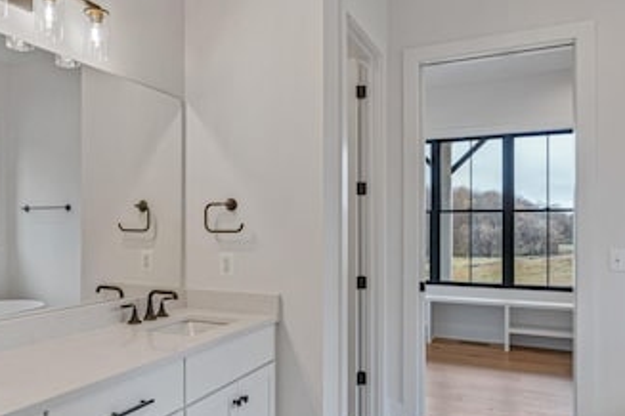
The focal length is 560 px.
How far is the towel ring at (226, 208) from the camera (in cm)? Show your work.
Opposite edges: (202, 224), (245, 224)
Real span ≈ 20.2 cm
Span in the image = 245 − 202 = 43 px
Distance from the camera = focal length × real span / span in the image = 560 × 20.2 / 43 = 263.1 cm
